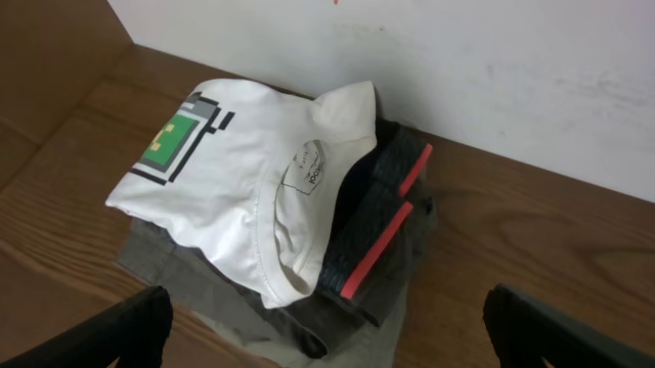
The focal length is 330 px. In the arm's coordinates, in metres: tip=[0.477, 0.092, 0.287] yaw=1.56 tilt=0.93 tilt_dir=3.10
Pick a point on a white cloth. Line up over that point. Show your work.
White cloth: pixel (232, 180)
Spot straight below the gripper: (319, 334)
Gap right in the picture ≈ -0.086 m
Gap up in the picture ≈ 0.135 m
Picture right, in the arm's axes = (cos(yaw), sin(yaw)) = (cos(1.56), sin(1.56)) = (0.011, 1.000)
Picture up, in the arm's axes = (-sin(yaw), cos(yaw)) = (-1.000, 0.011)
Move = gap right × picture right + gap up × picture up = -0.086 × (0.011, 1.000) + 0.135 × (-1.000, 0.011) = (-0.136, -0.085) m
Goal = tip + move = (0.477, 0.092) + (-0.136, -0.085) = (0.341, 0.007) m
Length of the move = √((-0.136)² + (-0.085)²) = 0.160 m
Lined up to begin with (within 0.02 m)? 0.160 ≥ 0.02, so no
